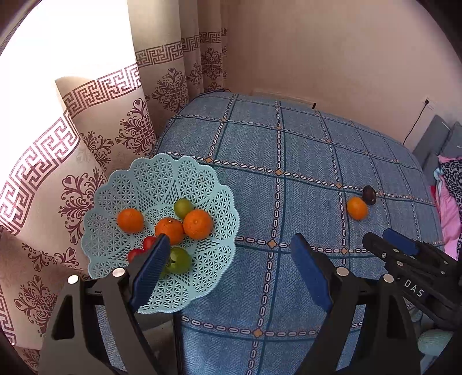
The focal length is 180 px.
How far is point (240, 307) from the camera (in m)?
0.189
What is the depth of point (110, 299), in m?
0.051
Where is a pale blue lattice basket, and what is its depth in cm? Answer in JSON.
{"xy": [153, 184], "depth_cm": 26.5}
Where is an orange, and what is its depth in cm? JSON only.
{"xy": [198, 223], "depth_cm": 21.2}
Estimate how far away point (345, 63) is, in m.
0.666
